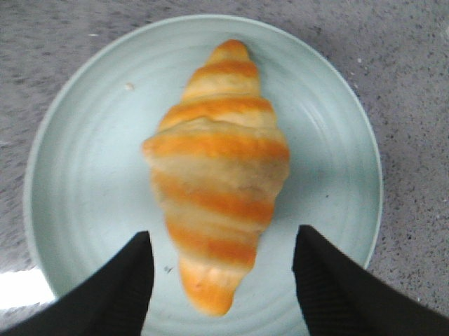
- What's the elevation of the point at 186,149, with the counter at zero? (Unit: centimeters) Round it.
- Its height is 5 cm.
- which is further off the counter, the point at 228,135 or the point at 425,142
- It's the point at 228,135.
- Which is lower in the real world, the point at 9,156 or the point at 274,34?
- It's the point at 9,156.
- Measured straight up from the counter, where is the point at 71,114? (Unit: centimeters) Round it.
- Its height is 2 cm.
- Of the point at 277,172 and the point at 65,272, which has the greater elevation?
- The point at 277,172 is higher.
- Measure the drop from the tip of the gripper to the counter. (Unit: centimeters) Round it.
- The drop is 11 cm.
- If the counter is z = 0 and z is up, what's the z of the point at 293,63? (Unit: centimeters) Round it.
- Its height is 2 cm.
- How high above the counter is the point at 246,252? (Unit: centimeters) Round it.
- It's 4 cm up.
